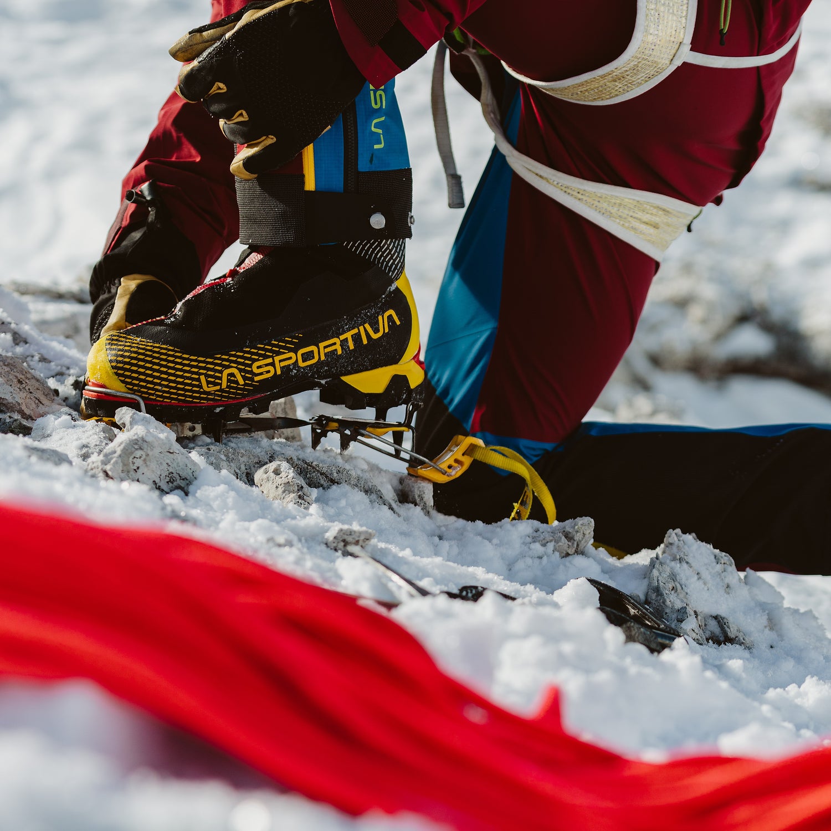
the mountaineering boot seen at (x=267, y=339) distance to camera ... 95.9 centimetres
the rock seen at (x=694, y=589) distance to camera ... 92.4 centimetres
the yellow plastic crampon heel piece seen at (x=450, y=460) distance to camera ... 106.9 centimetres
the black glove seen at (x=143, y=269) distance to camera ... 109.6 centimetres
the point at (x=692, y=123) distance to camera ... 104.1 centimetres
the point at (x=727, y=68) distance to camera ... 101.4 centimetres
